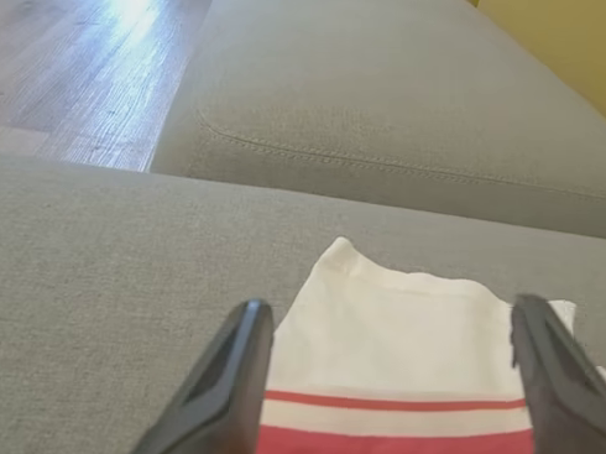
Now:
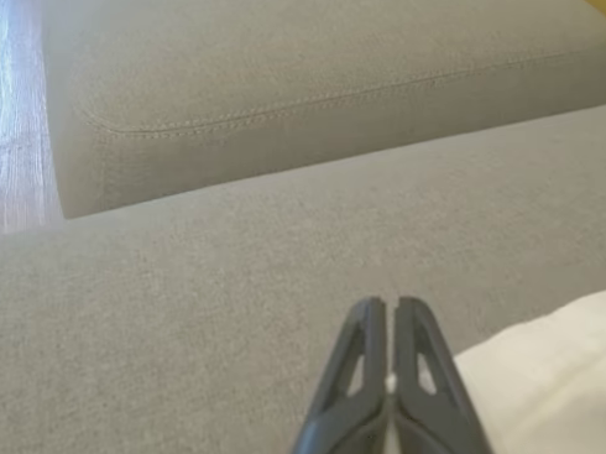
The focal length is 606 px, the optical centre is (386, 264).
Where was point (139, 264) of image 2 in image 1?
[190, 207]
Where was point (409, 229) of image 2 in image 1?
[421, 258]
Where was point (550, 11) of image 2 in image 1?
out of view
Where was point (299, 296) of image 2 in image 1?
[306, 267]
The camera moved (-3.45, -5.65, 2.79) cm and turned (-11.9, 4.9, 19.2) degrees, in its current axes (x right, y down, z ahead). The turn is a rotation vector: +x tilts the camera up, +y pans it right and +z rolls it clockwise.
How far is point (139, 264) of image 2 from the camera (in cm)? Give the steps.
In image 1: (190, 207)
Lens distortion: small
Without the rotation = (190, 207) rotated by (11.9, -4.9, -19.2) degrees = (94, 157)
Shift in y = 157 - 264 = -107 px
Pixels from centre = 157 - 264 = -107 px
Depth = (focal length · move down - pixels from centre · move ahead) / shift = (606 · (-5.65) - (-107) · 2.79) / (-107) = (-3423.9 - (-298.53)) / (-107) = -3125.37 / (-107) = 29.2 cm
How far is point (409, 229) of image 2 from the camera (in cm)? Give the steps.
In image 1: (421, 258)
Lens distortion: small
Without the rotation = (421, 258) rotated by (11.9, -4.9, -19.2) degrees = (345, 130)
Shift in y = 130 - 229 = -99 px
Pixels from centre = 130 - 264 = -134 px
Depth = (focal length · move down - pixels from centre · move ahead) / shift = (606 · (-5.65) - (-134) · 2.79) / (-99) = (-3423.9 - (-373.86)) / (-99) = -3050.04 / (-99) = 30.8 cm
